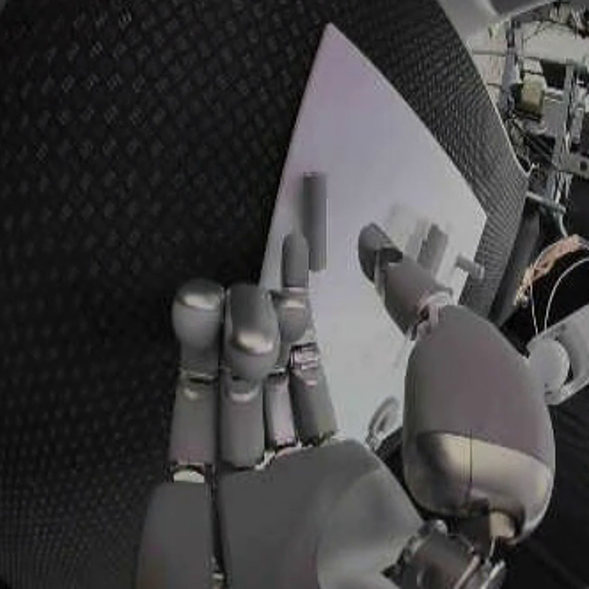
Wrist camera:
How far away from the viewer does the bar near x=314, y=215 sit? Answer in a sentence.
The bar near x=314, y=215 is at a depth of 141 millimeters.
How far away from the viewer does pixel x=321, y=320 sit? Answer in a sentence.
Pixel x=321, y=320 is at a depth of 199 millimeters.
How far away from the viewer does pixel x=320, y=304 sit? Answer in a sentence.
Pixel x=320, y=304 is at a depth of 191 millimeters.
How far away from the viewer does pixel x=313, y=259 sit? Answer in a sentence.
Pixel x=313, y=259 is at a depth of 151 millimeters.
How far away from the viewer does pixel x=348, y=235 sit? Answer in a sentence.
Pixel x=348, y=235 is at a depth of 181 millimeters.
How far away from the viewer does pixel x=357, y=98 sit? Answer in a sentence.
Pixel x=357, y=98 is at a depth of 141 millimeters.
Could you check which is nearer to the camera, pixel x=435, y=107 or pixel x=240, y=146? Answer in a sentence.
Depth-wise, of pixel x=435, y=107 and pixel x=240, y=146, the nearer is pixel x=240, y=146.
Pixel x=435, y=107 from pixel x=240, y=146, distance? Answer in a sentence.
The real-world distance between pixel x=435, y=107 and pixel x=240, y=146 is approximately 193 millimeters.
